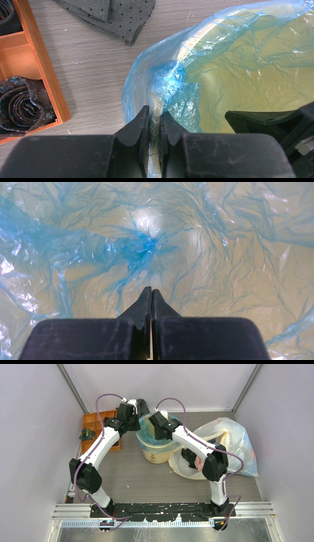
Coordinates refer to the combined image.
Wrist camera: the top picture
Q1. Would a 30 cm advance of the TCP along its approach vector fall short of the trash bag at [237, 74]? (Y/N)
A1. N

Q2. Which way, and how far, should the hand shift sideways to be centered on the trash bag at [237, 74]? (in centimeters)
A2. I'd say 15.0 cm right.

